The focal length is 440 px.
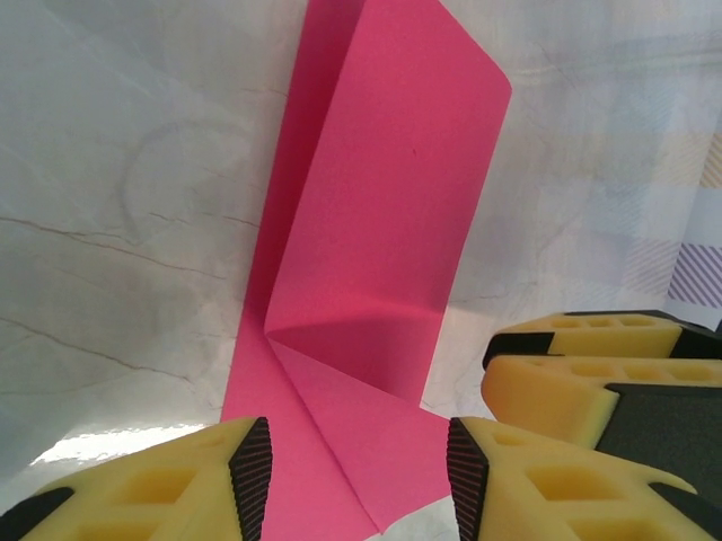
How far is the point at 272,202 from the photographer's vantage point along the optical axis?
118 millimetres

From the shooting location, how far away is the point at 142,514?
57 mm

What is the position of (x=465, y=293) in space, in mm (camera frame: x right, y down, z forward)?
(51, 10, 203)

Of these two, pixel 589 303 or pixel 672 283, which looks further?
pixel 672 283

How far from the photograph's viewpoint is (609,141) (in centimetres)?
30.4

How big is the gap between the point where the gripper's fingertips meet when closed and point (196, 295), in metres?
0.051

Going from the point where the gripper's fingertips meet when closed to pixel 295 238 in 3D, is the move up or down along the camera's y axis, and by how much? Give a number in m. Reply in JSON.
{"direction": "up", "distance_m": 0.045}

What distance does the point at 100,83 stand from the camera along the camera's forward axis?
0.276 feet

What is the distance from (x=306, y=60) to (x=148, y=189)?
0.054 metres

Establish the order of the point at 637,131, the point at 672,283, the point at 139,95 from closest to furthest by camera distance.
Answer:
the point at 139,95, the point at 637,131, the point at 672,283

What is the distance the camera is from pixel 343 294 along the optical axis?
14.3cm

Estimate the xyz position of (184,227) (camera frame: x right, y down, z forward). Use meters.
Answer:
(-0.039, -0.010, 0.102)

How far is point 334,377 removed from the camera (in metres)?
0.147

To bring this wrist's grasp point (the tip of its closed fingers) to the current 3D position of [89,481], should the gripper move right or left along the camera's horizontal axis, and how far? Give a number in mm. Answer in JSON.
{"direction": "left", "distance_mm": 40}

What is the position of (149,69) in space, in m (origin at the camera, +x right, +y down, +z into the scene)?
(-0.042, -0.041, 0.090)

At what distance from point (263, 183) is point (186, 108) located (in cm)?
2.6

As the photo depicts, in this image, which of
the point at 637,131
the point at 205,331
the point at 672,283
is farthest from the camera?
the point at 672,283

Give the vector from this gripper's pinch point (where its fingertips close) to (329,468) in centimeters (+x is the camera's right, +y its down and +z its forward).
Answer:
(-1.0, 3.5, 6.6)

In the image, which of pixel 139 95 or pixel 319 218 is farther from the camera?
pixel 319 218

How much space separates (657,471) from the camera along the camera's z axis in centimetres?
6.5

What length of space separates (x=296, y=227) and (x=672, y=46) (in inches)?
16.23

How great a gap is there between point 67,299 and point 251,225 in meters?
0.044

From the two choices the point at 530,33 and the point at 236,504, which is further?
the point at 530,33

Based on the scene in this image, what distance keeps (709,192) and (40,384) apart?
800 millimetres

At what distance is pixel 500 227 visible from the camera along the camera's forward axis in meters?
0.214

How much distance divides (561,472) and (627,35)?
0.320 meters

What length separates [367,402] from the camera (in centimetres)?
16.2
